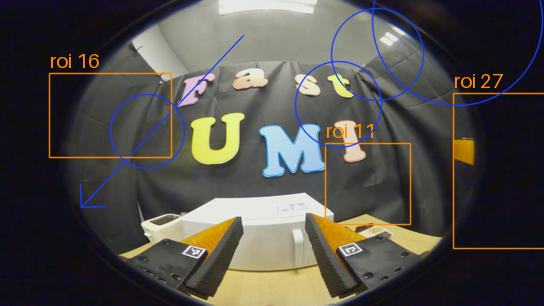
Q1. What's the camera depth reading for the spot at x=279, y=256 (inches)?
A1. 10.8

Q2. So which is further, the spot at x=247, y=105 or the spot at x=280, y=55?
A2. spot at x=280, y=55

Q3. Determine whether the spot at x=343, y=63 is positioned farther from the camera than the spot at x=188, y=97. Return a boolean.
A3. True

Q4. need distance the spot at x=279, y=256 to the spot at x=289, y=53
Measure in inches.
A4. 110.9

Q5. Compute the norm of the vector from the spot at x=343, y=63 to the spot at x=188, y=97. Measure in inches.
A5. 101.4

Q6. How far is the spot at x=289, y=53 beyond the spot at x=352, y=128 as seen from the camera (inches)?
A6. 37.5

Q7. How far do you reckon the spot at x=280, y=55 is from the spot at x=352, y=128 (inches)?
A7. 84.4

